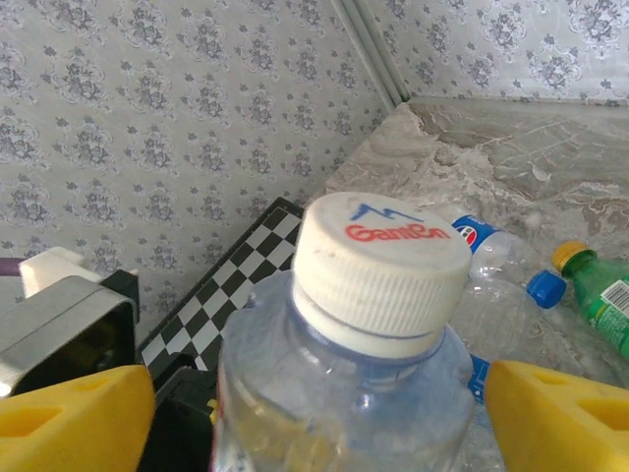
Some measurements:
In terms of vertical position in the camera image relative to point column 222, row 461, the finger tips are further up.
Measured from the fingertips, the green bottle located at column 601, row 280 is 29 centimeters away.
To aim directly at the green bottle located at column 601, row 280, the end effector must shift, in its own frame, down.
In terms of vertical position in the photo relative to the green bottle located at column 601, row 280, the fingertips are further down.
